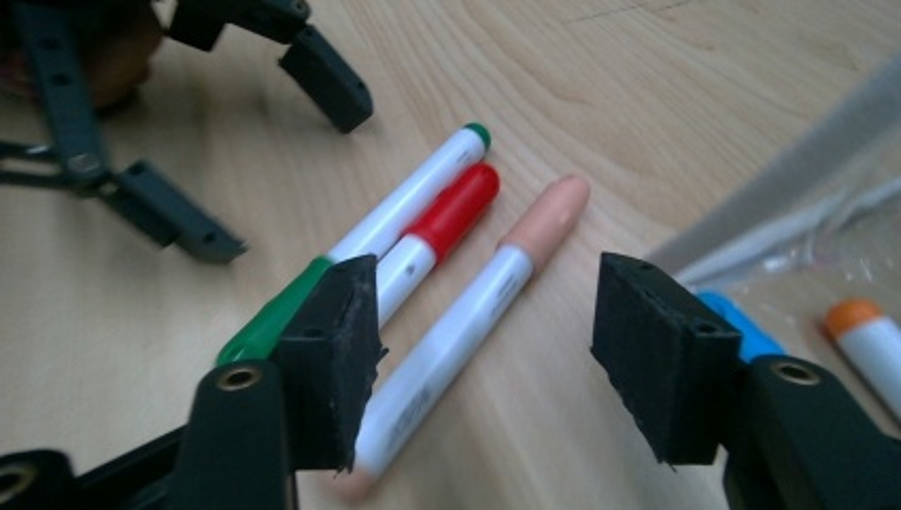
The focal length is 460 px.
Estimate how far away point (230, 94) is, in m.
0.216
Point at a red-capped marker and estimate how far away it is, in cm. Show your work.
Position in the image: (432, 234)
Edge pixels: (410, 224), (445, 256)
Size in the image = sqrt((445 - 410)^2 + (256 - 224)^2) = 47 px
True size ≈ 1.6 cm
Distance from the camera = focal length * true size / size in the image = 460 * 1.6 / 47 = 15.7 cm
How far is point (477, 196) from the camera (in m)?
0.167
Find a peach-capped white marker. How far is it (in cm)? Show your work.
Position in the image: (417, 383)
Edge pixels: (438, 319), (475, 348)
Size in the image = sqrt((475 - 438)^2 + (348 - 319)^2) = 47 px
True size ≈ 1.4 cm
Distance from the camera = focal length * true size / size in the image = 460 * 1.4 / 47 = 13.7 cm
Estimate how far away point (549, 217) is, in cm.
16.2
